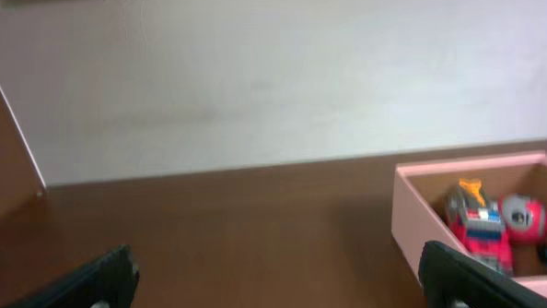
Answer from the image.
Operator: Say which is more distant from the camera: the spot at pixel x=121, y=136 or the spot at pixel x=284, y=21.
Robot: the spot at pixel x=121, y=136
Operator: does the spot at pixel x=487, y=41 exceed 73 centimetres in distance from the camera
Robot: no
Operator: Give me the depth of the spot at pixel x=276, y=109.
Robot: 61.0 centimetres
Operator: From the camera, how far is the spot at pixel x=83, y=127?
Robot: 63.6 centimetres
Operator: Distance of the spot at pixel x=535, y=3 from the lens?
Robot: 51.9 centimetres
